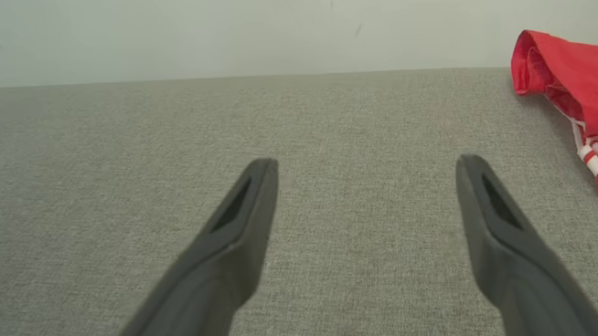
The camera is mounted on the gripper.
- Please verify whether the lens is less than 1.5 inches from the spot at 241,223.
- No.
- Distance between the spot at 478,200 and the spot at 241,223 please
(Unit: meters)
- 0.049 meters.
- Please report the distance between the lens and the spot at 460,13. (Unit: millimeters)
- 538 millimeters.
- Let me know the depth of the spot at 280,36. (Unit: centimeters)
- 61.9 centimeters.
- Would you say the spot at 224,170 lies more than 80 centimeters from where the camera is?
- No.
